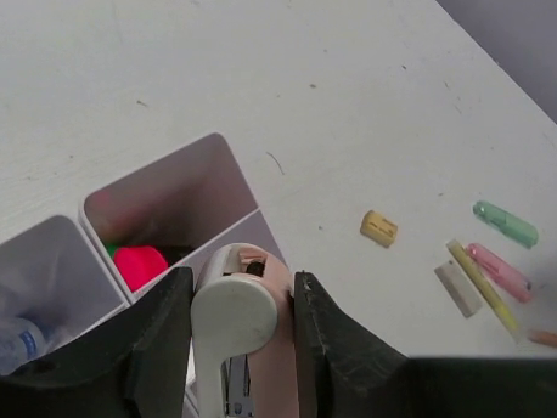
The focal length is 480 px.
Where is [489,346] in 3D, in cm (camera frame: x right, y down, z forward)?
(20.3, 13.3, 46.0)

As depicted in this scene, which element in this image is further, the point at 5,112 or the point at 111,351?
the point at 5,112

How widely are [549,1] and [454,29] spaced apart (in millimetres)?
141

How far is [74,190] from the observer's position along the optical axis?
36.4 centimetres

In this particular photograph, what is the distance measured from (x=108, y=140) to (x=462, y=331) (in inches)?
14.49

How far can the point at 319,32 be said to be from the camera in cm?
61.4

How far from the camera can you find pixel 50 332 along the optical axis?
268 mm

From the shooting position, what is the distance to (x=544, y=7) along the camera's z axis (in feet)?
2.493

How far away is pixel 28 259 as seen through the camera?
21.3 cm

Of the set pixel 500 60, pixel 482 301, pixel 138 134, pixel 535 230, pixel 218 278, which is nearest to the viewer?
pixel 218 278

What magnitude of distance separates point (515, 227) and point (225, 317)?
510mm

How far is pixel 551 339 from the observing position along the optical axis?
1.607 feet

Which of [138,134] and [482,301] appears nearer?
[138,134]

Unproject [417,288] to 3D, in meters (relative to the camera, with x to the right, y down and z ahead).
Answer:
(0.133, 0.077, 0.460)

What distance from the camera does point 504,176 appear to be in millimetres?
622

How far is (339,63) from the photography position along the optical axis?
59.8cm

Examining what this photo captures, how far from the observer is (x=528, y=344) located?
1.588ft

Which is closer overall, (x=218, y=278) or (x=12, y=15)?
(x=218, y=278)

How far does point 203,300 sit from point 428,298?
370mm

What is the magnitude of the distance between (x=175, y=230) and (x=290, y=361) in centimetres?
21.5

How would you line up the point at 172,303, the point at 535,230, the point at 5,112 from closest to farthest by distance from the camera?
the point at 172,303
the point at 5,112
the point at 535,230

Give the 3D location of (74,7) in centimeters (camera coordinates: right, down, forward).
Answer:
(-19.8, -19.5, 46.1)

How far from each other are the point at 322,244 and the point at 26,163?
256mm
